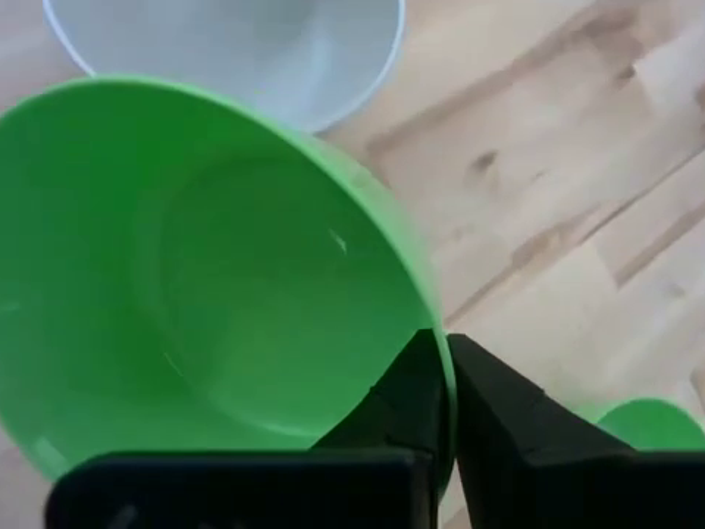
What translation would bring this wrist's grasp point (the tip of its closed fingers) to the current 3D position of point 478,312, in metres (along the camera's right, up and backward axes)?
(0.062, -0.011, -0.197)

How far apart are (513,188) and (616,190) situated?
0.293 feet

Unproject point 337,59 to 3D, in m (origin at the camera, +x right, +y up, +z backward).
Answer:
(-0.008, 0.112, -0.262)

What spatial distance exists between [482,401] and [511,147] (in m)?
0.280

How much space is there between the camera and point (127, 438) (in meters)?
0.140

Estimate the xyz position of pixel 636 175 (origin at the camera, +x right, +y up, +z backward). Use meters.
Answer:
(0.217, 0.068, -0.342)

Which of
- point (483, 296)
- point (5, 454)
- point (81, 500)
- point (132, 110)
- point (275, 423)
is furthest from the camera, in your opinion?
point (483, 296)

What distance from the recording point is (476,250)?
0.307 m

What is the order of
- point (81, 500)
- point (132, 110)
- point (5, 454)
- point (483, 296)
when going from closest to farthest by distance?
1. point (81, 500)
2. point (132, 110)
3. point (5, 454)
4. point (483, 296)

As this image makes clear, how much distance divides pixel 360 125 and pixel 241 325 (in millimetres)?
181

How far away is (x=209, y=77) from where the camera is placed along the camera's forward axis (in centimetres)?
26.2

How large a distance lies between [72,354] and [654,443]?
0.365 meters

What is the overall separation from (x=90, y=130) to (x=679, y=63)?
427 mm

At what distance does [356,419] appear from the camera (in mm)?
66

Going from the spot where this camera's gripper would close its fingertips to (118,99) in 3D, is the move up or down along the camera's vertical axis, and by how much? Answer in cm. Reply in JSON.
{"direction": "up", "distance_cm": 5.6}

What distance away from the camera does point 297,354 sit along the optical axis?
5.89 inches

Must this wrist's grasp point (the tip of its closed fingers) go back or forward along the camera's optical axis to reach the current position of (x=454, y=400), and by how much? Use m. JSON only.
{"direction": "back", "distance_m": 0.022}

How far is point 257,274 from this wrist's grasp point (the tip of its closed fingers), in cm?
6.6

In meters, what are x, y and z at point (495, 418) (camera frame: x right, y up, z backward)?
(0.021, -0.022, -0.066)

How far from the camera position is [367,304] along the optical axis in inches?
5.55

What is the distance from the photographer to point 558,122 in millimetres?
328

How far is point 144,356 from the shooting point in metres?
0.154

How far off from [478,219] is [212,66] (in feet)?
0.594

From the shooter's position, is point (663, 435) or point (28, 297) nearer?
point (28, 297)

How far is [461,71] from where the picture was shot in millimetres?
312

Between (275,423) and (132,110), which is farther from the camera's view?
(275,423)

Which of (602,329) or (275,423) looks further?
(602,329)
